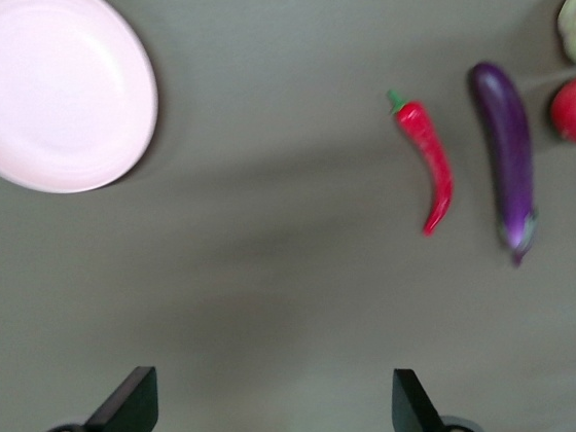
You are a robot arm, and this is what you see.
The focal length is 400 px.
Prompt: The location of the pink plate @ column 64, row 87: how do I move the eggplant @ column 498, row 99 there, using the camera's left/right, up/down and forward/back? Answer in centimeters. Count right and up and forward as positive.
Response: (-43.5, +0.7, -1.3)

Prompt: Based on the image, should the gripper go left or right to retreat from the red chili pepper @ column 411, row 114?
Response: left

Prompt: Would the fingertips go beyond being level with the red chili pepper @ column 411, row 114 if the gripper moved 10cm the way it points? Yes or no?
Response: No.

